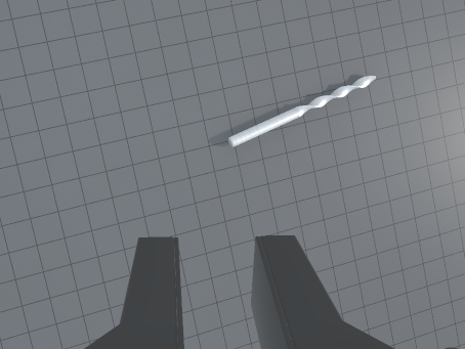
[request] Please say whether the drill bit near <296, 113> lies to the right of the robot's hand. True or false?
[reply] True
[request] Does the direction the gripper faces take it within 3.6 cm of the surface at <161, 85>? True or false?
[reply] True
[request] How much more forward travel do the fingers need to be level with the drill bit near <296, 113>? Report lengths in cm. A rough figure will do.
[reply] 8 cm.
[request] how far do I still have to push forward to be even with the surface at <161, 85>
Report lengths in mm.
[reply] The surface at <161, 85> is 82 mm ahead.
